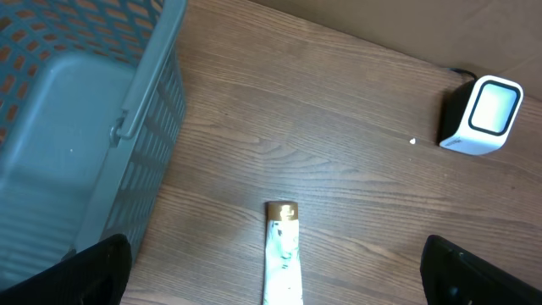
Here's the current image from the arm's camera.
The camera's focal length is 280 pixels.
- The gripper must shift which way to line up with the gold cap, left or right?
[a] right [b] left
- a
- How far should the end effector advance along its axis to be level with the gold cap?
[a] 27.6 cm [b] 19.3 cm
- a
